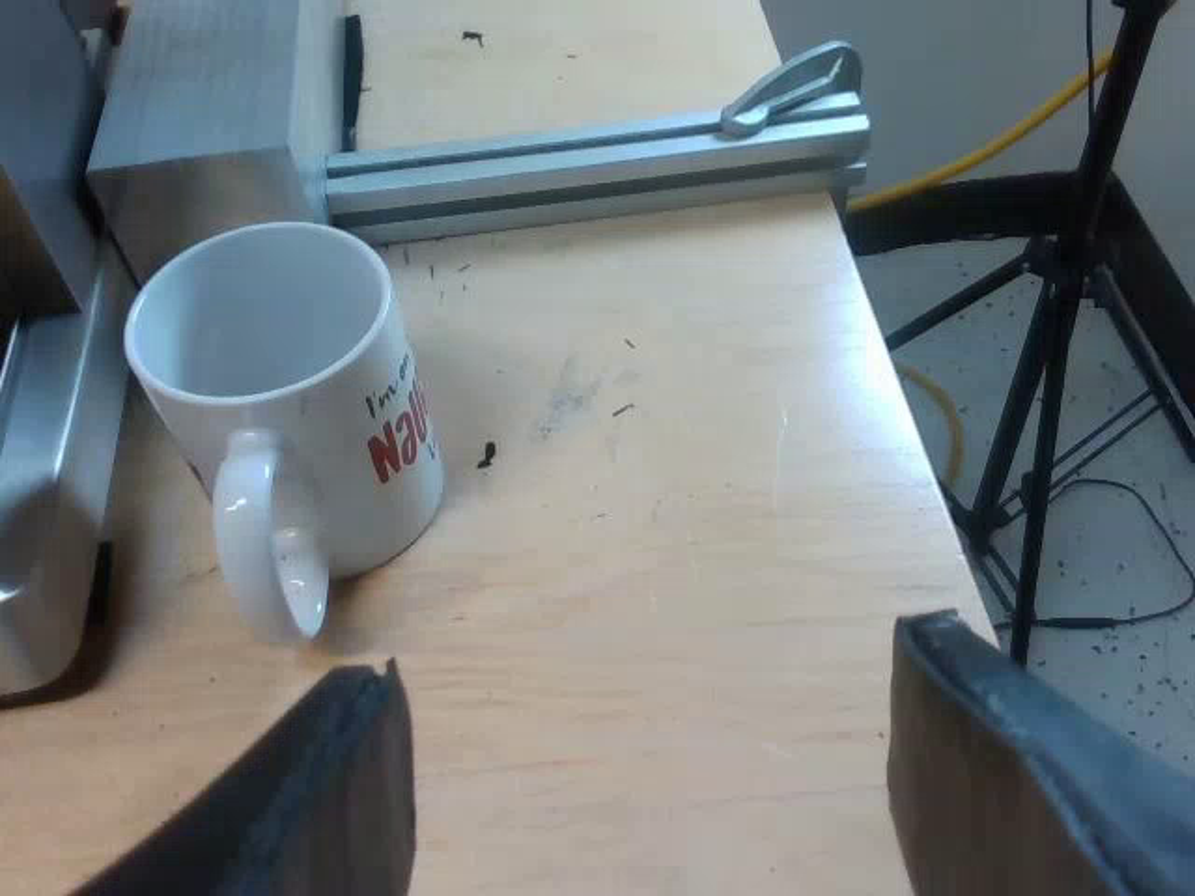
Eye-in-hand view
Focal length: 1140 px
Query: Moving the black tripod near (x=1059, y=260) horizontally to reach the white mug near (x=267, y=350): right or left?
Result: left
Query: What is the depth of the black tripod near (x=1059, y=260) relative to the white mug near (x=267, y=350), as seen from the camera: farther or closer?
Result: farther
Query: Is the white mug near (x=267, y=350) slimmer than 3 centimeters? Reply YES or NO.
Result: NO
